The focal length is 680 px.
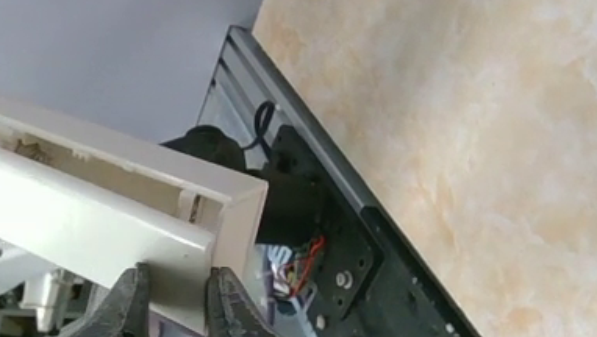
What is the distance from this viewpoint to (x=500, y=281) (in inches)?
16.26

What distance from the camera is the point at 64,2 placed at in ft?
2.34

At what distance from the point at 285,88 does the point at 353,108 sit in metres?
0.12

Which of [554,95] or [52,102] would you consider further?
[52,102]

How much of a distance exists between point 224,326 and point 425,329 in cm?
37.5

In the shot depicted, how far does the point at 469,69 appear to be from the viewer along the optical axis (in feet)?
1.50

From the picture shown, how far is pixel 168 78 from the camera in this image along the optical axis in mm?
817

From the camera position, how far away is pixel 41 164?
6.13 inches

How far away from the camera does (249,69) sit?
75.4 cm

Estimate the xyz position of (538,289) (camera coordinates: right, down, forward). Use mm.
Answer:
(129, 66, 389)

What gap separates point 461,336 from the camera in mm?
434

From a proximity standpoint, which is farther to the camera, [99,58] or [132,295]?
[99,58]

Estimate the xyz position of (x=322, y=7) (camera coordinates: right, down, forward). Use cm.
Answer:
(2.0, -14.7, 63.0)

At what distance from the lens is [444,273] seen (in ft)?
1.49

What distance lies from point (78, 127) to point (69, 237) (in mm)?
29

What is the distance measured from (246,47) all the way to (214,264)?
643 millimetres

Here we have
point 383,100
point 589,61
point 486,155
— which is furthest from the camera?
point 383,100

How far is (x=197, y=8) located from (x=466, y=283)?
1.581 feet

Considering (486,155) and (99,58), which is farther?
(99,58)

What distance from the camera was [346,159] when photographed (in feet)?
1.88

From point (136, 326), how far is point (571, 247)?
316 mm

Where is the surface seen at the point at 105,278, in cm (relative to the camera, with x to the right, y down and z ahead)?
(-4.5, 2.6, 15.3)

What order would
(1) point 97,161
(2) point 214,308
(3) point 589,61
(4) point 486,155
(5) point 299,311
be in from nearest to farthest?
1. (2) point 214,308
2. (1) point 97,161
3. (3) point 589,61
4. (4) point 486,155
5. (5) point 299,311
